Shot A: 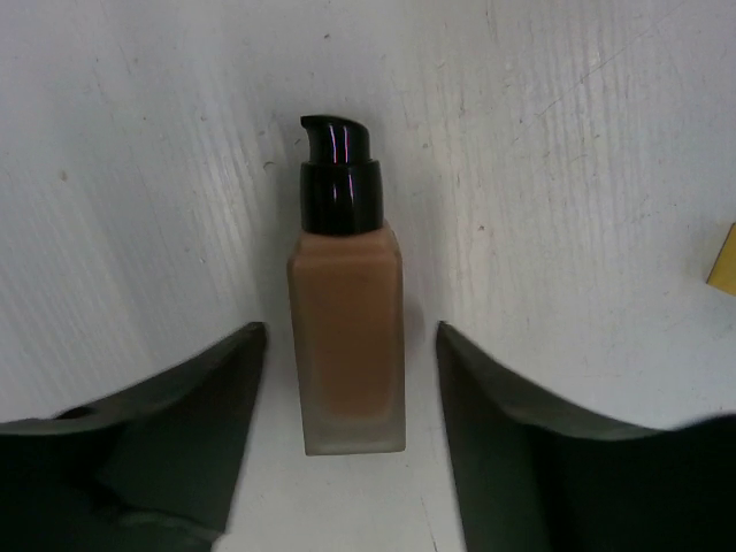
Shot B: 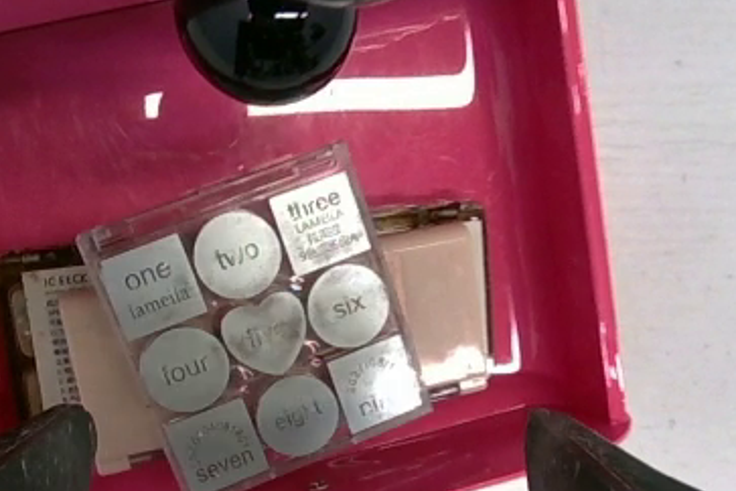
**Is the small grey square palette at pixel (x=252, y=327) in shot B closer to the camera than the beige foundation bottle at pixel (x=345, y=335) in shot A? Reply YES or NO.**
NO.

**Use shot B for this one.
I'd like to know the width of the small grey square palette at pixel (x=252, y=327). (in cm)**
6.3 centimeters.

